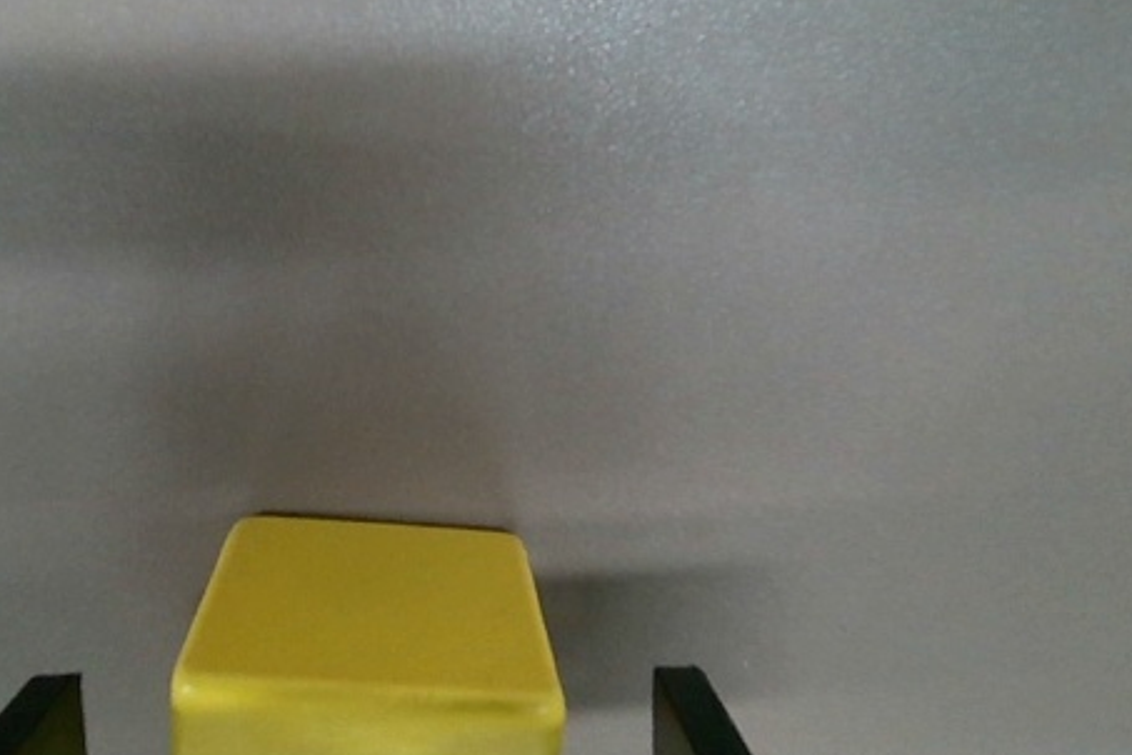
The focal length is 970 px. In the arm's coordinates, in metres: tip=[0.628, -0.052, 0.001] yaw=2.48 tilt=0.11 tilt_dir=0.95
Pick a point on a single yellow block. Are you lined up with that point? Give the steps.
Single yellow block: at (366, 733)
Where the gripper would land: (369, 688)
Error right in the image ≈ 0.003 m
Error up in the image ≈ 0.021 m, ignoring height (the point only appears below the landing spot because of the viewpoint)
Image right, in the arm's axes = (cos(yaw), sin(yaw)) = (cos(2.48), sin(2.48)) = (-0.789, 0.614)
Image up, in the arm's axes = (-sin(yaw), cos(yaw)) = (-0.614, -0.789)
Move = error right · image right + error up · image up = 0.003 · (-0.789, 0.614) + 0.021 · (-0.614, -0.789) = (-0.015, -0.015) m
Target = tip + move = (0.628, -0.052) + (-0.015, -0.015) = (0.613, -0.067) m
Distance to move = √((-0.015)² + (-0.015)²) = 0.021 m
Lined up (within 0.02 m)? 0.021 ≥ 0.02, so no
